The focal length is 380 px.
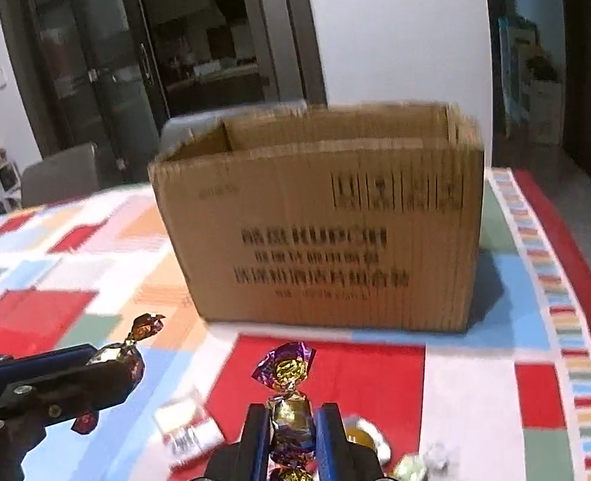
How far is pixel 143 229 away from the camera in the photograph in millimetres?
557

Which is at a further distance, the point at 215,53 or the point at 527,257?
the point at 215,53

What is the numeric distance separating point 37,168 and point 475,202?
1.12 m

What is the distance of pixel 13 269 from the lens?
56.5 cm

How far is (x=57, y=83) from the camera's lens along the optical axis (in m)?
1.63

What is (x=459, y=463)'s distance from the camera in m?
0.18

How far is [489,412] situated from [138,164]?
1.91 meters

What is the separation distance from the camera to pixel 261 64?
155.7cm

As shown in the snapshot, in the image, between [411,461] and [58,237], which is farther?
[58,237]

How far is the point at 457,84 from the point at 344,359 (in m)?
1.20

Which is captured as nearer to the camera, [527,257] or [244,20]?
[527,257]

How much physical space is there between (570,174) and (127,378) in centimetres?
302.7

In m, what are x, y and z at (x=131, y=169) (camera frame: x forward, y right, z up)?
(1.834, -0.836, 0.394)

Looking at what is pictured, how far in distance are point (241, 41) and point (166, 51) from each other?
2.603 feet

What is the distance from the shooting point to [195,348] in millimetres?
312

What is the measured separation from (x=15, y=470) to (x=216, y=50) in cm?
410.0

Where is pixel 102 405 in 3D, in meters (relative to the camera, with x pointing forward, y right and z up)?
(0.122, -0.074, -0.059)

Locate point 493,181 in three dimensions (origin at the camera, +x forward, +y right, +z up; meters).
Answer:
(0.517, 0.294, 0.100)

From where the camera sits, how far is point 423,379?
0.25m

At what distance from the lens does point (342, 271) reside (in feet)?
0.88

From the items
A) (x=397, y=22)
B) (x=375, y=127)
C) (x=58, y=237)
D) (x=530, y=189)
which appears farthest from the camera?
(x=397, y=22)

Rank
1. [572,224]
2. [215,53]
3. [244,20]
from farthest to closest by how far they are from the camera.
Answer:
[215,53], [244,20], [572,224]

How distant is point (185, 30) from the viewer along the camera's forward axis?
341.8 centimetres
